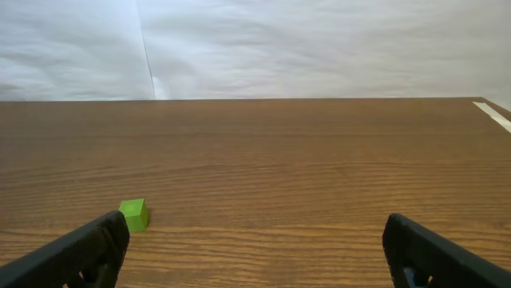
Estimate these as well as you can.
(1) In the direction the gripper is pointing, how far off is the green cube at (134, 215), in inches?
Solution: Roughly 4.9 inches ahead of the tips.
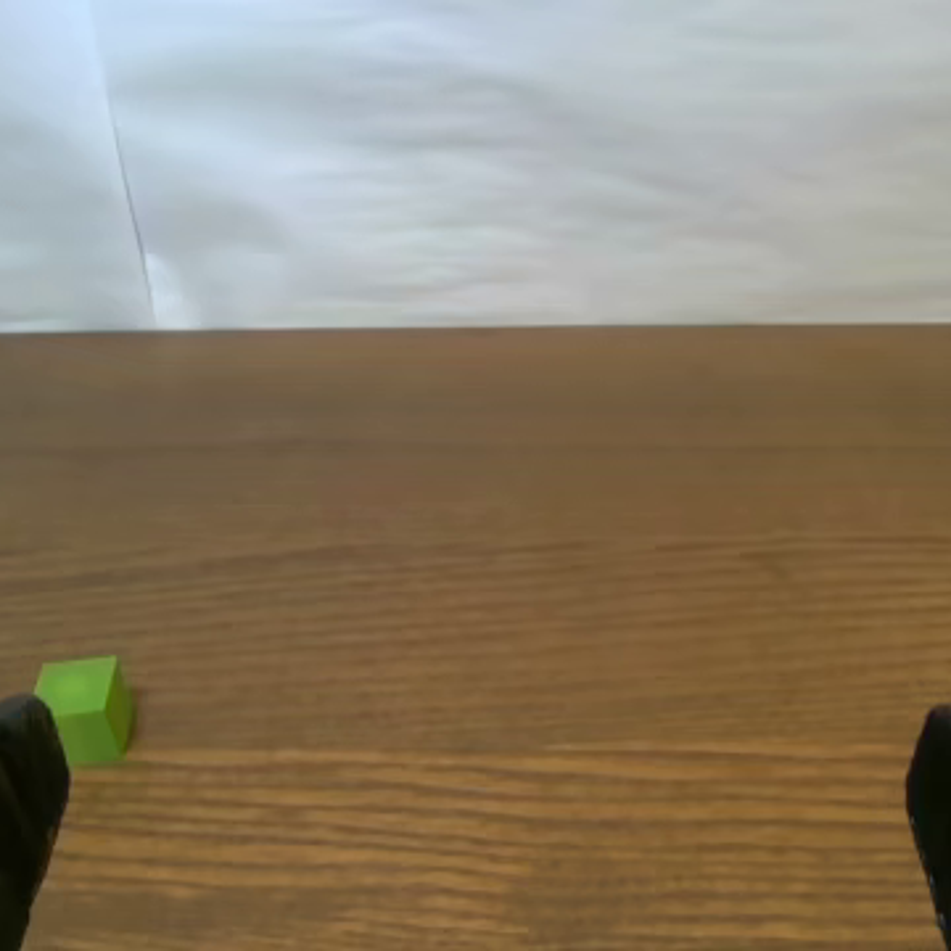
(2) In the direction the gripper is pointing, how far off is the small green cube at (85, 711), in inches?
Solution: Roughly 4.9 inches ahead of the tips.
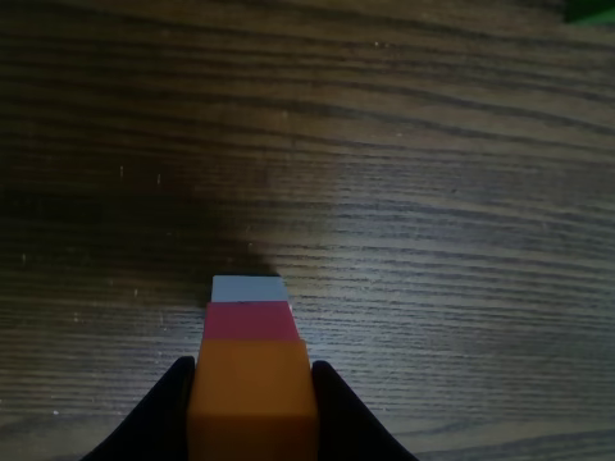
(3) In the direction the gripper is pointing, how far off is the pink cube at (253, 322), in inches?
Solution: Roughly 1.0 inches ahead of the tips.
